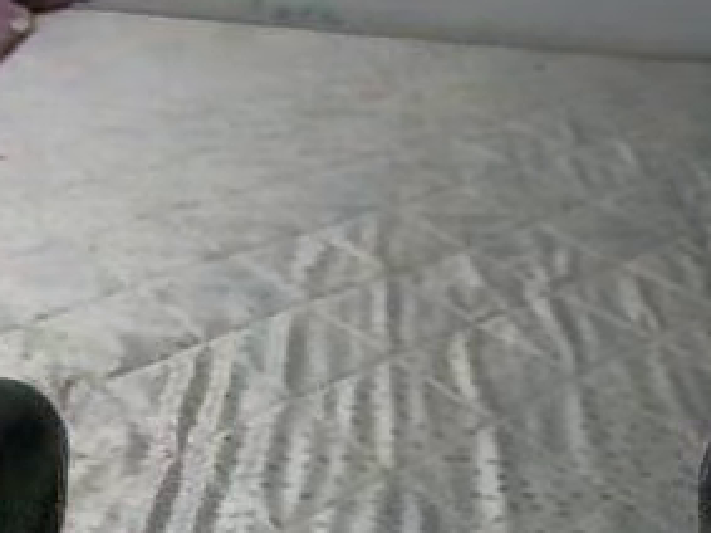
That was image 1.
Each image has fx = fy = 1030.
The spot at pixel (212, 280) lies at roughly 83.6 cm from the camera.
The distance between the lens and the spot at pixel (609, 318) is 84.5 cm.
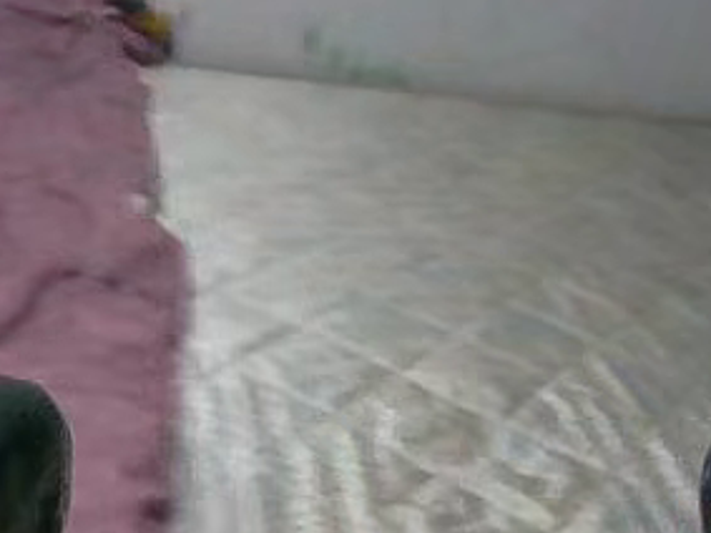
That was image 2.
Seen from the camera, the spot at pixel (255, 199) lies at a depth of 111.2 cm.
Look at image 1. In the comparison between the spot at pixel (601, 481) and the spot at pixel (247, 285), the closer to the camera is the spot at pixel (601, 481).
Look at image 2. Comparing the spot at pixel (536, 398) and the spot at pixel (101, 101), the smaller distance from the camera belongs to the spot at pixel (536, 398).
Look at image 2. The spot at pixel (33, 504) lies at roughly 9.1 cm from the camera.
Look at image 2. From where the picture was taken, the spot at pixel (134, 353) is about 76.0 cm away.
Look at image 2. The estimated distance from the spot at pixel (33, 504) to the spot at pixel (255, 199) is 102.8 cm.
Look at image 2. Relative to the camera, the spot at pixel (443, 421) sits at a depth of 79.1 cm.
